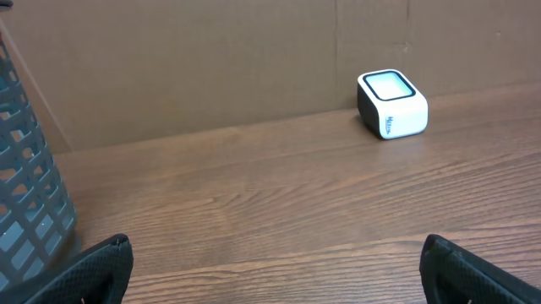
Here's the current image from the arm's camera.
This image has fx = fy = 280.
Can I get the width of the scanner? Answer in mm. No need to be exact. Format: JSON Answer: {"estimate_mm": 113}
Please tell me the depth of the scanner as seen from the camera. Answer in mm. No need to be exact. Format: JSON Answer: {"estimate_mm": 459}
